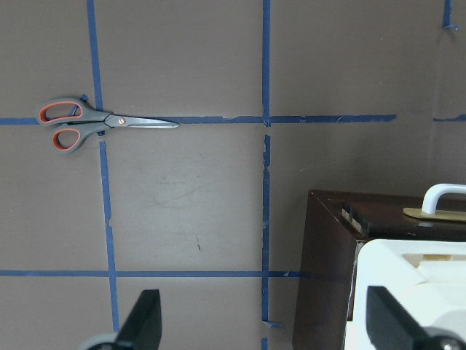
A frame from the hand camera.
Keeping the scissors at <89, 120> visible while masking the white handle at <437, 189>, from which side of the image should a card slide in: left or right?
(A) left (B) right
B
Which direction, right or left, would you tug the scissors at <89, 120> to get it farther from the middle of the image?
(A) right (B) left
B
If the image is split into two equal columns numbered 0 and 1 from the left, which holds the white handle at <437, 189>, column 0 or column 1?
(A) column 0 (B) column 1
B
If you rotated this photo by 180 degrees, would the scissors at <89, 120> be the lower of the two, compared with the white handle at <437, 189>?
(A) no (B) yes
B
